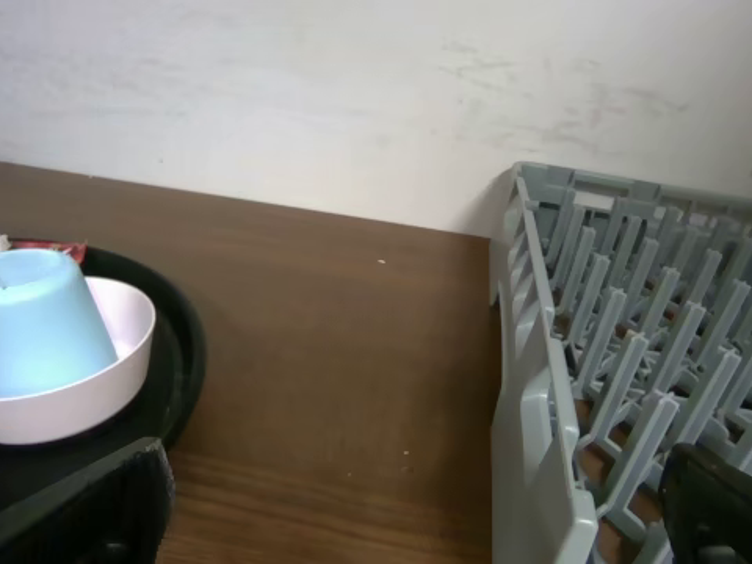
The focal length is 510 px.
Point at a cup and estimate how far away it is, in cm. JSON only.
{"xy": [32, 331], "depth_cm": 26.4}
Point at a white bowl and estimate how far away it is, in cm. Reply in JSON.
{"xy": [39, 417], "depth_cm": 27.1}
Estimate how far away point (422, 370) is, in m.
0.390
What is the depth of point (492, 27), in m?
0.514
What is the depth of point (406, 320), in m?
0.445
